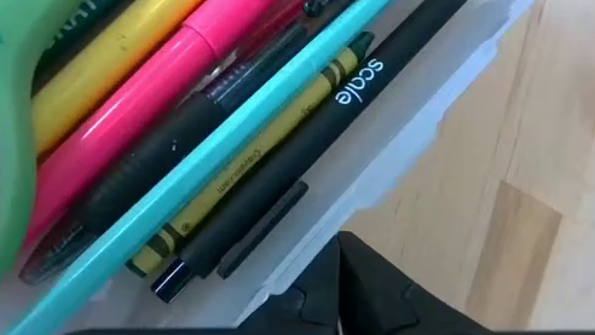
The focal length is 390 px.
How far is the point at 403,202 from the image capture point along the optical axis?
12.8 cm

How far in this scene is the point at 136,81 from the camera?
0.290 ft

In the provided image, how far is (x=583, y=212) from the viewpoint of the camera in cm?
15.5

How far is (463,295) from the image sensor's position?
0.13m

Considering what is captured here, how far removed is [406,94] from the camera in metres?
0.13

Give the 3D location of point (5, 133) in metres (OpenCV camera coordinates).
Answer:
(-0.056, -0.006, 0.076)

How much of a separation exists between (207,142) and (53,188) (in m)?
0.03

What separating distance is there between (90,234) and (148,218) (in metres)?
0.01

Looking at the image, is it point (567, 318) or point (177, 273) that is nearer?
point (177, 273)

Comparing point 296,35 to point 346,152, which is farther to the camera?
point 346,152

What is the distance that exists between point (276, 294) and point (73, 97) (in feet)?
0.20

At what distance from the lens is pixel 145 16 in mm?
89

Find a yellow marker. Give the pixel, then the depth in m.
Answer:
[133,36], 0.089 m

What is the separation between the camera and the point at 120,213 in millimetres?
83

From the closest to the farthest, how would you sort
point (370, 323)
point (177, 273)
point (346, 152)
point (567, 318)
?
1. point (370, 323)
2. point (177, 273)
3. point (346, 152)
4. point (567, 318)

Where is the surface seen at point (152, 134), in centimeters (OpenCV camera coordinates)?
(-3.2, -0.7, 8.8)

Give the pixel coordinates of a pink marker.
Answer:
(174, 79)

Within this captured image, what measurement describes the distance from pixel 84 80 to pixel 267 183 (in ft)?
0.15

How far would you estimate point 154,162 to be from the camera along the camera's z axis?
86 mm

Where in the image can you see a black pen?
(313, 145)
